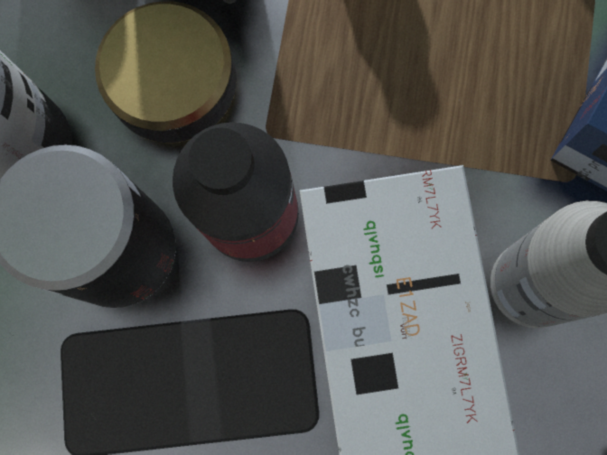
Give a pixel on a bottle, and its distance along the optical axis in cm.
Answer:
(578, 264), 34.1 cm

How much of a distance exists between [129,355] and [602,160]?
30.4 cm

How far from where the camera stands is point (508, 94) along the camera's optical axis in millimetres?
499

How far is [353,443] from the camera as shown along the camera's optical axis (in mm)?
264

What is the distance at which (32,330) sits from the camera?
484 mm

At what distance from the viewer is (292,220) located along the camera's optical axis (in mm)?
455

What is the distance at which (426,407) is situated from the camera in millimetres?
265

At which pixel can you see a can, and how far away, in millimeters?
(79, 228), 382 millimeters

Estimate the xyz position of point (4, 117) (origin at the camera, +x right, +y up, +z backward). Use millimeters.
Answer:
(-156, 57, -406)

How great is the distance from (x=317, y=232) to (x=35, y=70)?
319 mm

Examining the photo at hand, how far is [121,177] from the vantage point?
0.389 meters

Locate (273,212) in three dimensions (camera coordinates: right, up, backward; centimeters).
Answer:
(-1.6, 0.8, -39.8)

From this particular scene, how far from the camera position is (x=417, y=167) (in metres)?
0.493

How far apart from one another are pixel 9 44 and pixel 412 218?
0.360m

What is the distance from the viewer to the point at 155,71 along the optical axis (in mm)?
476

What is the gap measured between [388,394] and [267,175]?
0.156 m

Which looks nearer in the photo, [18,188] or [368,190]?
[368,190]

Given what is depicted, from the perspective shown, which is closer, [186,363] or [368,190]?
[368,190]

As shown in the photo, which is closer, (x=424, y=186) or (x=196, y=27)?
(x=424, y=186)

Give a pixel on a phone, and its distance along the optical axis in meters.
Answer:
(188,383), 0.466 meters
